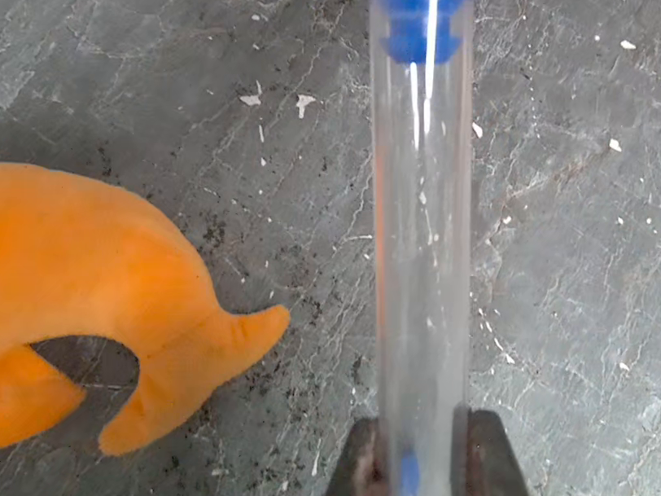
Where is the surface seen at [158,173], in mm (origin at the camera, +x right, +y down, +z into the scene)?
(-73, -33, 255)

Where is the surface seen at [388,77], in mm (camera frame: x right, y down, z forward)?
(9, -23, 77)

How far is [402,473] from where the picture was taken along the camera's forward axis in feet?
0.294

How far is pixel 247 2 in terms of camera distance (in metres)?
0.268

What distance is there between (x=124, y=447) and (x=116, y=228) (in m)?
0.070

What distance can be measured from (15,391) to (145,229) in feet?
0.212

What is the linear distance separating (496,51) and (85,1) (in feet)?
0.675

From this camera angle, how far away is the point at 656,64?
22.7 centimetres

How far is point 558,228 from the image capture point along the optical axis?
220mm

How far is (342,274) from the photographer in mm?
232

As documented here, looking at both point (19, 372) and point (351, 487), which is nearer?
point (351, 487)

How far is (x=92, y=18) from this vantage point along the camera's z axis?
279 mm

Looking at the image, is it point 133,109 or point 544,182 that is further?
point 133,109

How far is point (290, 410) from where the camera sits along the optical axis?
225mm

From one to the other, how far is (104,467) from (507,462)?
0.613 feet

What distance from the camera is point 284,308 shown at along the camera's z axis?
0.233m
